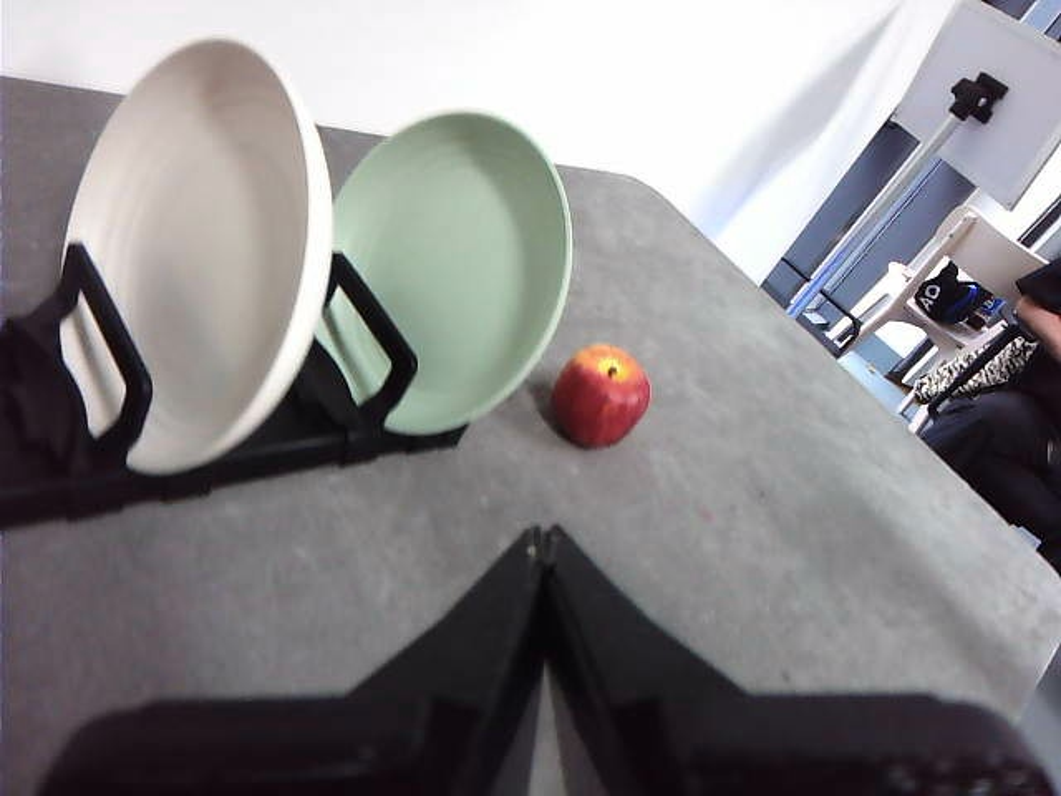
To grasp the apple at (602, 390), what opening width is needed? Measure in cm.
6.8

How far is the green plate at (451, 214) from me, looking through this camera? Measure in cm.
48.8

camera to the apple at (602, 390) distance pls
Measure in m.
0.555

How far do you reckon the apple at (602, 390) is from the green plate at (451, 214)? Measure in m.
0.167

